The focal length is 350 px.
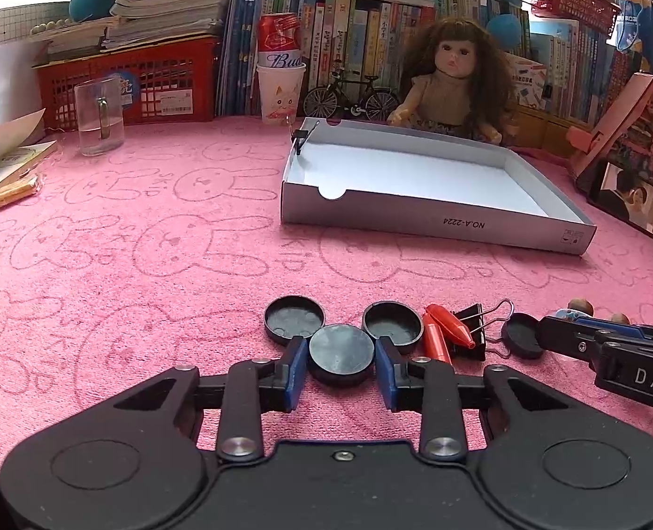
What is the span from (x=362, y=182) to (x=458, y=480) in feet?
1.06

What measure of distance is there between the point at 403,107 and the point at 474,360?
0.44 m

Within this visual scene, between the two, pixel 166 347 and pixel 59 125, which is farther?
pixel 59 125

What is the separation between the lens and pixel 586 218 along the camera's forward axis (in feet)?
0.92

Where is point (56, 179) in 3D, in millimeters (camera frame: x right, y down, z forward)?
(-335, -104, 327)

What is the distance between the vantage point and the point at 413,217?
26.7 centimetres

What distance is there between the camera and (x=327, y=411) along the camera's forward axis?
151 mm

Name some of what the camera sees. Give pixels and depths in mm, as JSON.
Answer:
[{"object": "black binder clip", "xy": [475, 326], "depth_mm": 182}, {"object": "black round cap", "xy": [340, 351], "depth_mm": 165}]

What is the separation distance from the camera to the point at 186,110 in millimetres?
518

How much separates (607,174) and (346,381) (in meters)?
0.52

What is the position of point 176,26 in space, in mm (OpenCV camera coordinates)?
(-245, -378, 424)

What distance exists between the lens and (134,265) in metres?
0.22

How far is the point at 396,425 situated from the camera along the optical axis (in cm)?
14.7

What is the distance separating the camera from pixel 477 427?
14.4 cm

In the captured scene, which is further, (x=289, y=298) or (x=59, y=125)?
(x=59, y=125)

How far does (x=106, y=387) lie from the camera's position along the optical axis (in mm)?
142

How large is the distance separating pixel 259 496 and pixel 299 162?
34.5cm

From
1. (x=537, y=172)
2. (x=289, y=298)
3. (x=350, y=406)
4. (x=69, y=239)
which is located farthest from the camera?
(x=537, y=172)
